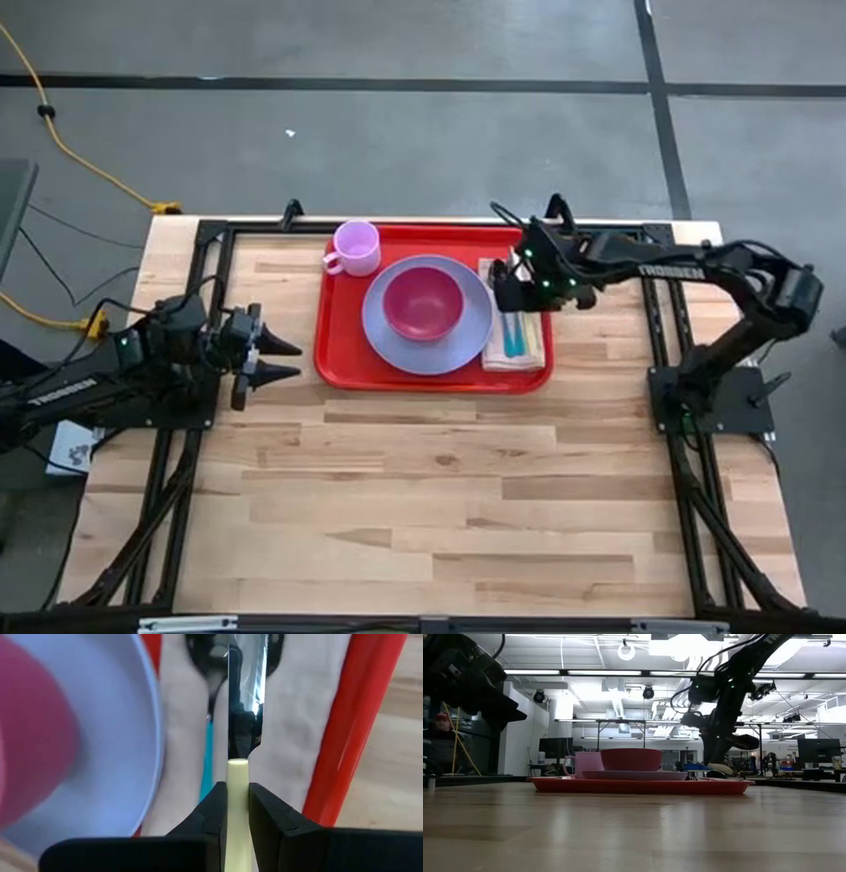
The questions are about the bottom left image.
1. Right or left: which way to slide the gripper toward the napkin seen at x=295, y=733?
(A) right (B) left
A
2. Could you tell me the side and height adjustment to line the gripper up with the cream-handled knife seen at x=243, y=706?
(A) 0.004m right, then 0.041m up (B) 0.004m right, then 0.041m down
A
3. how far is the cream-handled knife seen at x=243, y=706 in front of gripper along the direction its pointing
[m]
0.010m.
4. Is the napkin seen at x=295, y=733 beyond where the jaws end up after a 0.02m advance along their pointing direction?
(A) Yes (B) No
A
